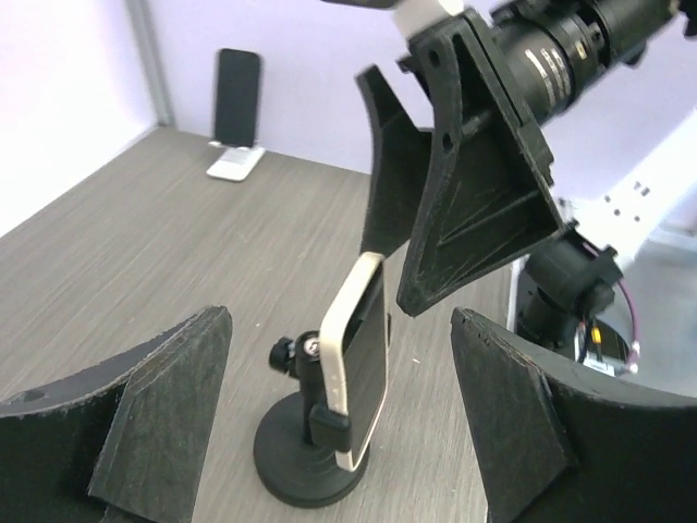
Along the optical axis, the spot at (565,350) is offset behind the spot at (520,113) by 33.3 cm.
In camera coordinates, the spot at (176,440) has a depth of 10.3 cm.
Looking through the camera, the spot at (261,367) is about 47.6 cm away.
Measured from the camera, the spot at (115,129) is 79.0 cm away.
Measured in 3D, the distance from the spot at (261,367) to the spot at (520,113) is 39.1 cm.
